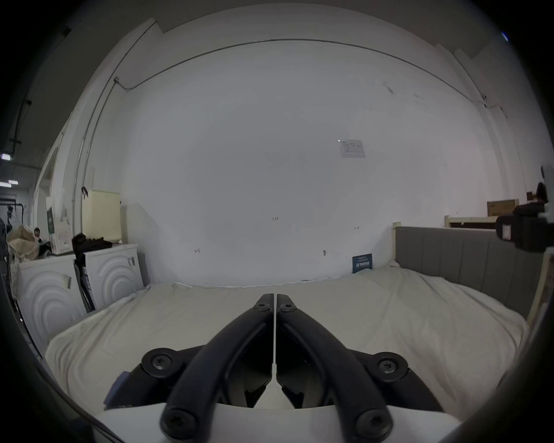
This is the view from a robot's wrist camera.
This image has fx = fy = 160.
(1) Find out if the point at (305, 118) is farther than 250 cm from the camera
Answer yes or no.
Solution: no
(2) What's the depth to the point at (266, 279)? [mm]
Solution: I'd estimate 1176 mm.
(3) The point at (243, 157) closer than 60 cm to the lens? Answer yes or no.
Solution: no
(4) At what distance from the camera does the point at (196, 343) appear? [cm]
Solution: It's roughly 45.3 cm from the lens.
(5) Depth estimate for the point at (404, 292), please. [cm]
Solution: It's 62.1 cm away.
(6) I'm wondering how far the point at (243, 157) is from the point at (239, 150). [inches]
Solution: Looks like 2.8 in.
